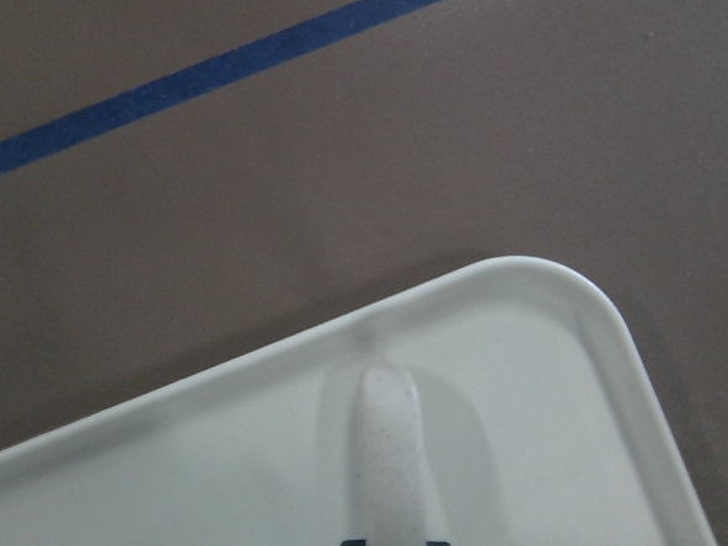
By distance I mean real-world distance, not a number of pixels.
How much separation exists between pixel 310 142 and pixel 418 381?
0.080 m

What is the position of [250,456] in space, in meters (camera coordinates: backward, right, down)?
(-0.167, -0.033, 0.054)

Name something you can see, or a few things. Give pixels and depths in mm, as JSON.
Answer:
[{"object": "spoon", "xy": [389, 451], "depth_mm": 151}]

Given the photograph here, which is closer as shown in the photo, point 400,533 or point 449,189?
point 400,533

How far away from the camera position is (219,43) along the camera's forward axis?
17.9 centimetres

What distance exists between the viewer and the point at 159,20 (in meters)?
0.180

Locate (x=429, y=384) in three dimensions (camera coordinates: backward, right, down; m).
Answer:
(-0.169, 0.019, 0.033)

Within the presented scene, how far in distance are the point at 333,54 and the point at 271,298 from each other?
0.079 metres

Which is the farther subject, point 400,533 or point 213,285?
point 213,285

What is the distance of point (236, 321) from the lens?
17.3 centimetres

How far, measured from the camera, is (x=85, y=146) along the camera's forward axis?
0.176m

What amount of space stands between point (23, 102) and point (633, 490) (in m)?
0.219

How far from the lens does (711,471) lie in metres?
0.171

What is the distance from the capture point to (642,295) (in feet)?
0.574

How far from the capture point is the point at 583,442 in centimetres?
16.9

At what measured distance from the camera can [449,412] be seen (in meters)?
0.169

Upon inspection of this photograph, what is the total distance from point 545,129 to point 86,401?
0.162 meters
